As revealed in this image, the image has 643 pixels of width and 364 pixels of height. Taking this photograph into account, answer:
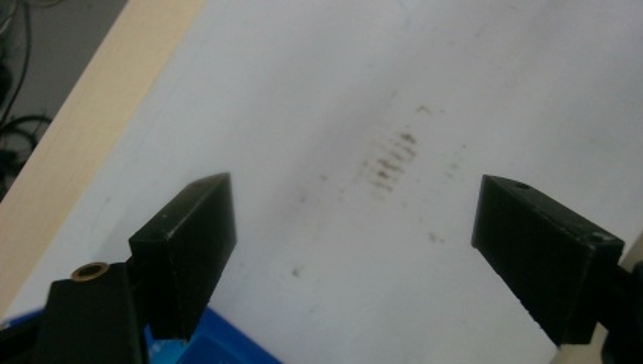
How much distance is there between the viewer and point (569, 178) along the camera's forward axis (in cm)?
32.2

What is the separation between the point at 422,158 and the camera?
33.4 cm

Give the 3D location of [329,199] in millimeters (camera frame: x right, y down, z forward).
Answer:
(8, 18, 341)

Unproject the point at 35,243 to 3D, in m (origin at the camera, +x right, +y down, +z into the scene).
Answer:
(-0.332, 0.071, 0.379)

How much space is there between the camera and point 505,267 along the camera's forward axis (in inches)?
3.46

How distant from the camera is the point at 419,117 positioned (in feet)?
1.098

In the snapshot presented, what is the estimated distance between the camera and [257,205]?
347 millimetres

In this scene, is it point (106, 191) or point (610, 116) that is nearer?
point (610, 116)

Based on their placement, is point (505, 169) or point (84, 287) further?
point (505, 169)

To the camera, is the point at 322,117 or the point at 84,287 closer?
the point at 84,287

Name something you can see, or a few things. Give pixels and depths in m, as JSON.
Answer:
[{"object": "blue box", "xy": [207, 349], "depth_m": 0.328}]

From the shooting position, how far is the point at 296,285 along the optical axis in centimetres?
34.2

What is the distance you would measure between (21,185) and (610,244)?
1.698 ft

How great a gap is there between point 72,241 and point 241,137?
22.5 cm

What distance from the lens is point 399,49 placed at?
0.337 metres

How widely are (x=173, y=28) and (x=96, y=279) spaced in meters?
0.378

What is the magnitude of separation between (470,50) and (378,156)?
0.142 m

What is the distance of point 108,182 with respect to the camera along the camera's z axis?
0.362 meters
